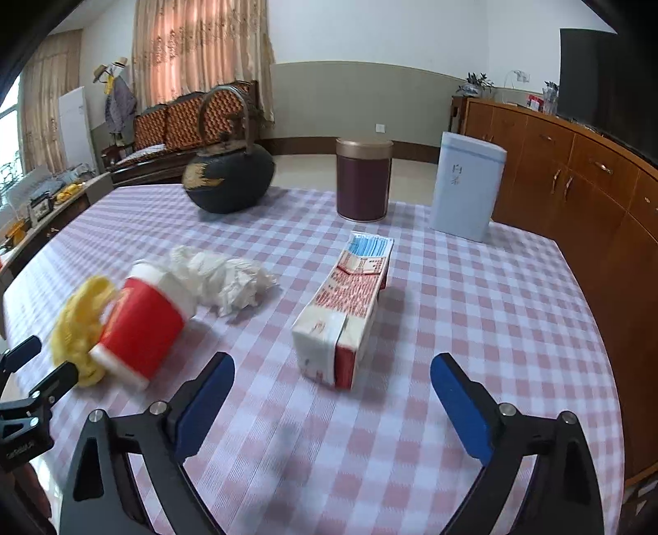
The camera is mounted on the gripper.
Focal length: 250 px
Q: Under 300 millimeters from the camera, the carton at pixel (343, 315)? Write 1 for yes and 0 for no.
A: 1
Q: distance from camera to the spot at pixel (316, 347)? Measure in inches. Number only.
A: 5.0
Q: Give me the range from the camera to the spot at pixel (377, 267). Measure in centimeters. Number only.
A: 16.6
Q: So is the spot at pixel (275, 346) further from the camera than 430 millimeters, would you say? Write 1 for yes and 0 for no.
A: 0
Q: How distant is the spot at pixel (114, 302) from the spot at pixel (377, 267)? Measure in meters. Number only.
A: 0.191
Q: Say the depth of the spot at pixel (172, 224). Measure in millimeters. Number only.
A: 332
